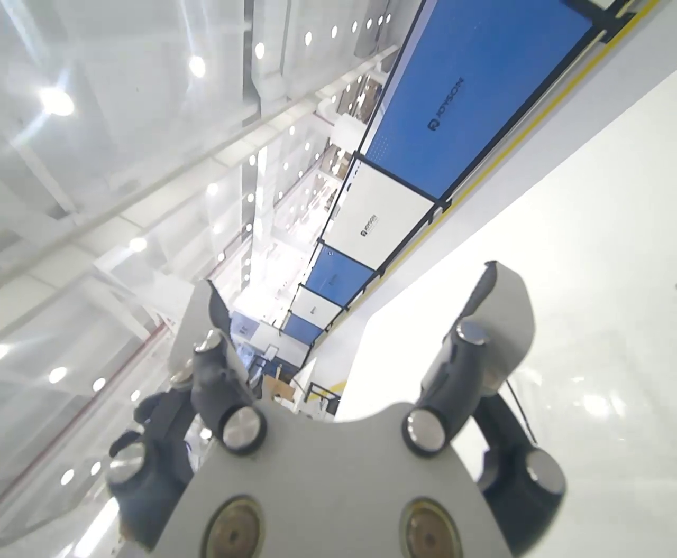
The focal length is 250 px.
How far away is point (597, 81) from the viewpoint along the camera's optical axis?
1.248 m

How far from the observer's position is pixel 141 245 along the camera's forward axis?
18.767ft

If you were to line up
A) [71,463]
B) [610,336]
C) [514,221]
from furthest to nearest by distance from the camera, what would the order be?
1. [71,463]
2. [514,221]
3. [610,336]

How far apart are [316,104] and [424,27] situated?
28.264 feet

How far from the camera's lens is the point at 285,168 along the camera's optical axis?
869.0 cm

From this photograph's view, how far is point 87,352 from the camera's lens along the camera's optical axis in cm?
570.1

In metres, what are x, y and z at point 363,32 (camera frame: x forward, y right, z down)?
(9.481, 0.819, -9.446)

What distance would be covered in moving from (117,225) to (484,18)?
7.152 meters

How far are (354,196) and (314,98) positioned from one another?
8.445m

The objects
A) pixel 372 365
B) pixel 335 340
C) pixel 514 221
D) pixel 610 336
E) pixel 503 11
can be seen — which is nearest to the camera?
pixel 610 336

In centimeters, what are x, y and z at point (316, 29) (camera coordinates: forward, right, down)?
(794.8, -91.6, -802.7)

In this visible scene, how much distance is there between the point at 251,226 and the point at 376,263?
6467 mm

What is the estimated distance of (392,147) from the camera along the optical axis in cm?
224.8

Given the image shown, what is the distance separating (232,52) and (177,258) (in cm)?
595.3

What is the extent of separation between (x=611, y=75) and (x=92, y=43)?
7.288m

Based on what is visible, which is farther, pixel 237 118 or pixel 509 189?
pixel 237 118

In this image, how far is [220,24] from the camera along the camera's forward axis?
5903 millimetres

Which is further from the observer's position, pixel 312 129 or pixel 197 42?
pixel 312 129

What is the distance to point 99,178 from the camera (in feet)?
16.900

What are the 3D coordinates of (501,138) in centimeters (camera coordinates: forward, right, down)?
(193.3, 128.3, -104.9)

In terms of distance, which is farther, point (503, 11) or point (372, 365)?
point (503, 11)

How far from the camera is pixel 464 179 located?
2236 mm

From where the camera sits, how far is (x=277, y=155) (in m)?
8.200
